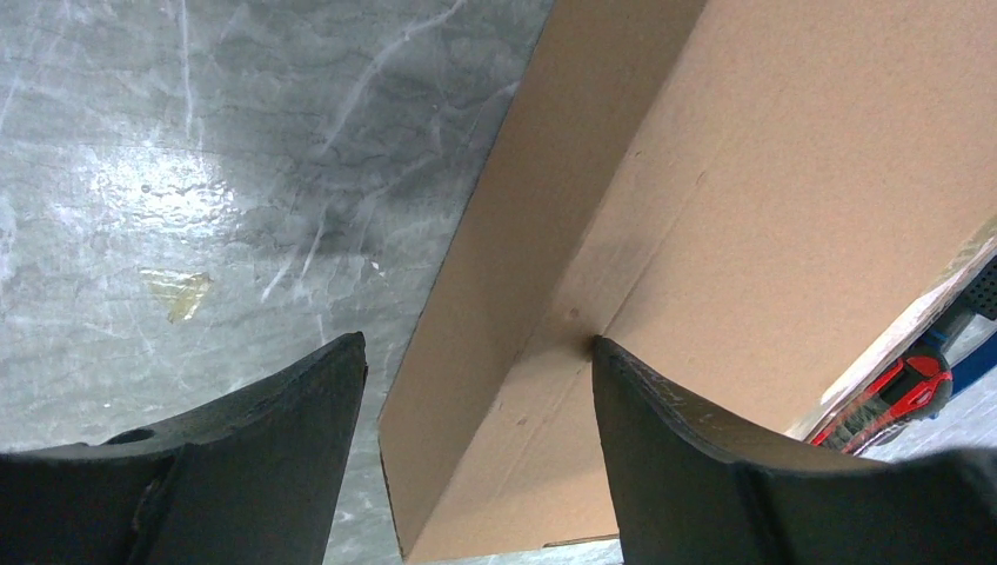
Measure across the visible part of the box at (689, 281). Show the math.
Real size ≈ 18.7 cm
Edges: (437, 281), (935, 281)
Size in pixels = 935 - 437 = 498 px
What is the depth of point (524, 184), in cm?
14.7
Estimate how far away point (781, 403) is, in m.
0.21
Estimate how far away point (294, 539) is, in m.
0.10
